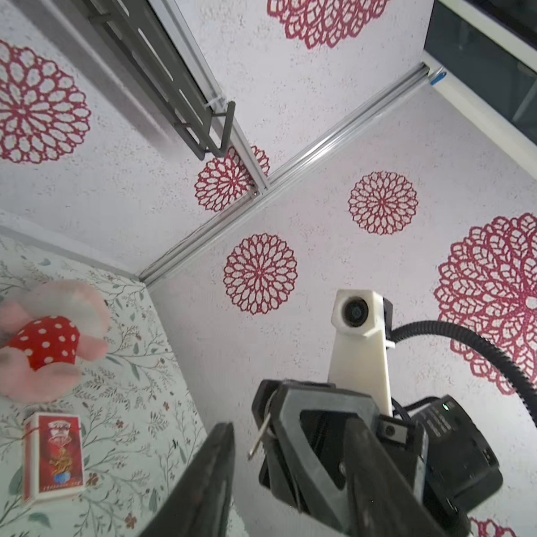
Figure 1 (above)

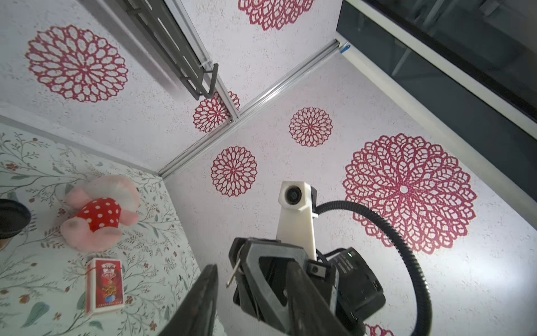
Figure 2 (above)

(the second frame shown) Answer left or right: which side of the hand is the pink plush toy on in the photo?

Left.

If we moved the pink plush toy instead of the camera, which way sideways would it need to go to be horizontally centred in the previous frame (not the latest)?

Right.

